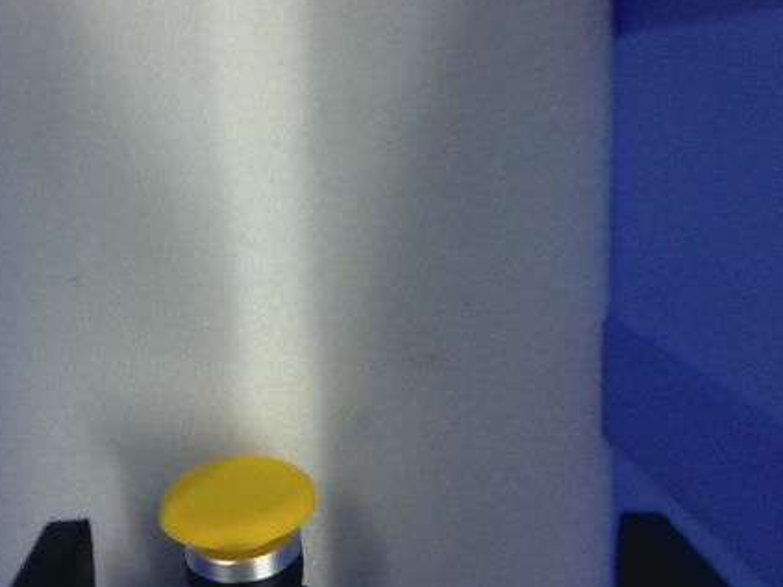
Q1. Tell me how much farther the gripper must advance to line up with the yellow button near column 239, row 504. I need it in mm. Answer in a sentence.
A1. Measured along the approach axis, the fingertips are short of the yellow button near column 239, row 504 by 51 mm.

Q2. In order to align with the yellow button near column 239, row 504, should the arm translate left or right? Answer in a sentence.
A2. With respect to the fingers, the yellow button near column 239, row 504 is located on the left.

